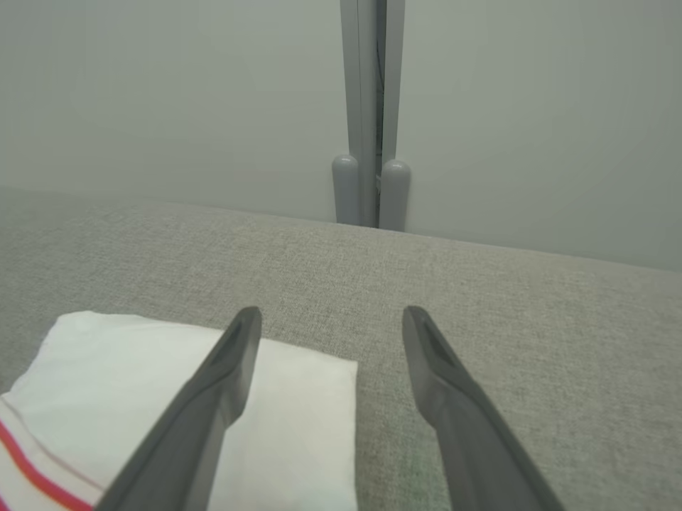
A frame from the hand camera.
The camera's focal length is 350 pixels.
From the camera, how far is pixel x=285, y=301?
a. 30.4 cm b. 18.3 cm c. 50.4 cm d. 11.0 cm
b
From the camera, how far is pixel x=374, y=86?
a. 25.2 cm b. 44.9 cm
b
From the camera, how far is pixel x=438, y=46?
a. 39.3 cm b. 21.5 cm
a
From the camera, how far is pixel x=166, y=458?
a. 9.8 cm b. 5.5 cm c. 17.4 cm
b
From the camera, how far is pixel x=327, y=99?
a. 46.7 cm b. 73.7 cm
a
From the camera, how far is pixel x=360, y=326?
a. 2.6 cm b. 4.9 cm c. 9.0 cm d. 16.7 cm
d
